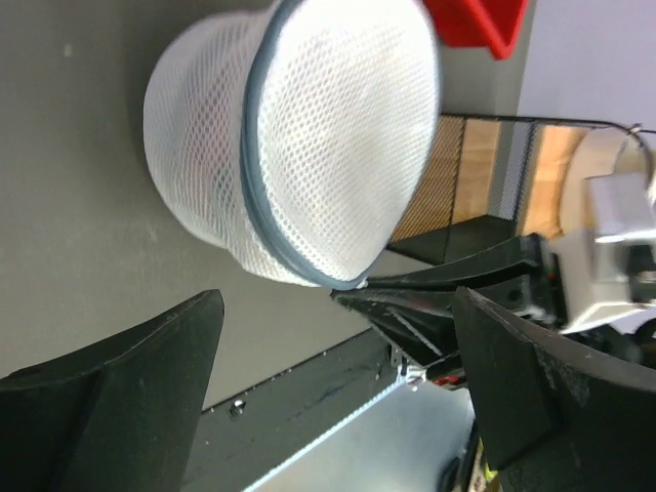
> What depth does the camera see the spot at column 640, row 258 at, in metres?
That's 0.169 metres.
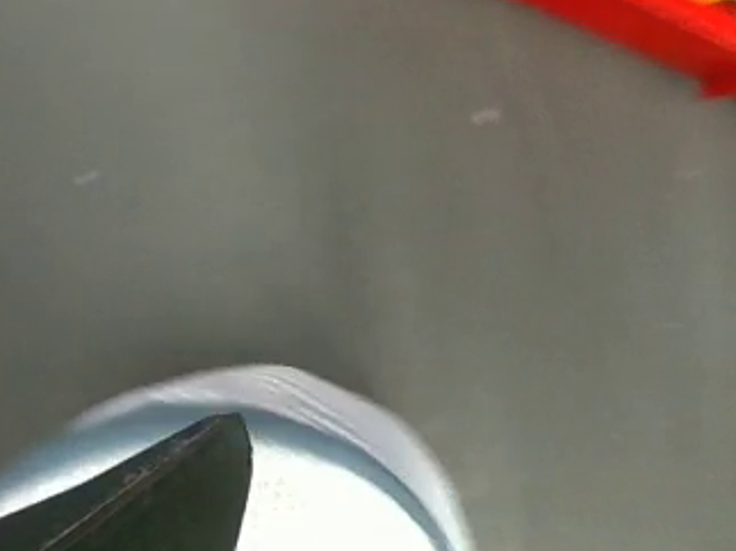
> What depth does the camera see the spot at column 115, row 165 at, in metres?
That's 0.357 metres.
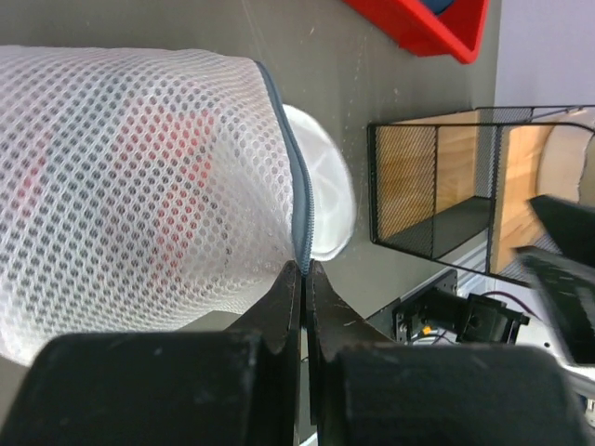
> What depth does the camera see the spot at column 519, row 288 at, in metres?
That's 0.815 metres.
